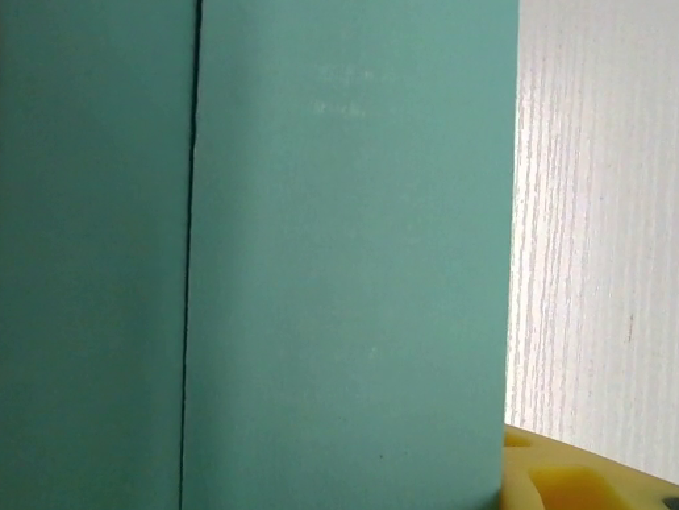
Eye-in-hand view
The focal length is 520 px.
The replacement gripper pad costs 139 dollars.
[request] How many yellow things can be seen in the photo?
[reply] There is one yellow thing, in the bottom right corner.
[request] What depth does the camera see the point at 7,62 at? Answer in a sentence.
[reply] The point at 7,62 appears at a camera distance of 55 mm.
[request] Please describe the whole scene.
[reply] A smooth blue-green surface fills most of the view, with a thin dark line running from top to bottom toward its left side. To the right is a pale surface with fine streaks like wood grain. Part of a yellow object with openings in it shows at the bottom right.
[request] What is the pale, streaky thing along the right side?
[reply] A whitish wood-grain surface
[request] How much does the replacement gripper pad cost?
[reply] The replacement gripper pad costs 139 dollars.
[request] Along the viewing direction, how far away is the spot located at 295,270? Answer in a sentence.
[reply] Along the camera's viewing axis, the spot located at 295,270 is 61 mm out.
